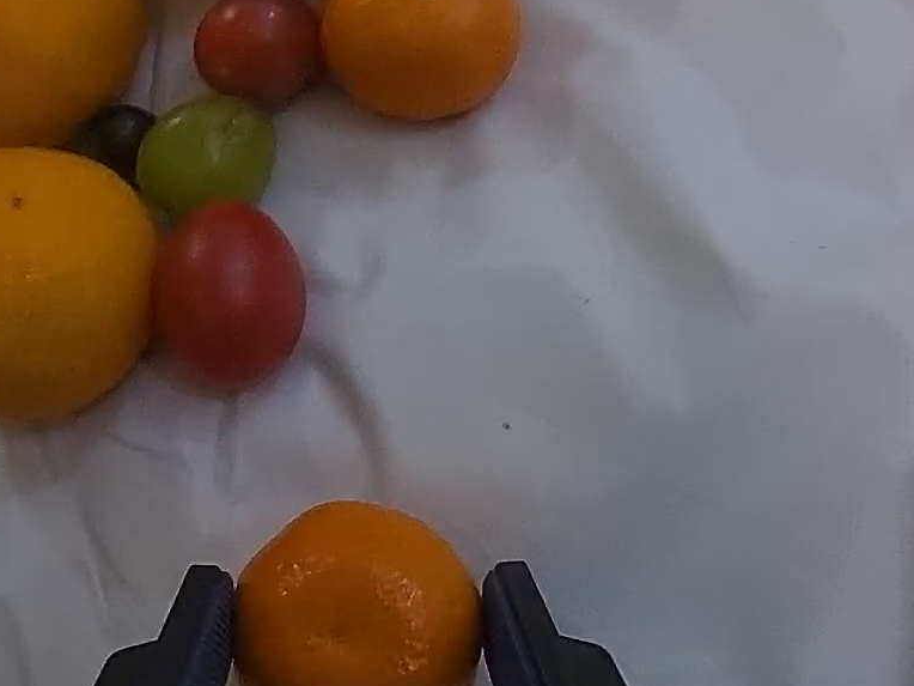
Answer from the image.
To reach the tangerine seen at x=358, y=614 starting at the green fruit seen at x=211, y=150, which would be the wrong way to move in the image, left or right?
left

Ranked by vertical place in the image, with rank 1 nearest the top edge, which of the red tomato seen at x=231, y=296 or the tangerine seen at x=358, y=614 has the higher-numbered rank?
the tangerine

With y measured downward from the top of the image, whose center has the higher y number, the tangerine seen at x=358, y=614 or the green fruit seen at x=211, y=150?
the tangerine

When a scanner sweeps this picture from top to bottom, does it reach the green fruit seen at x=211, y=150 earlier than the red tomato seen at x=231, y=296?
yes

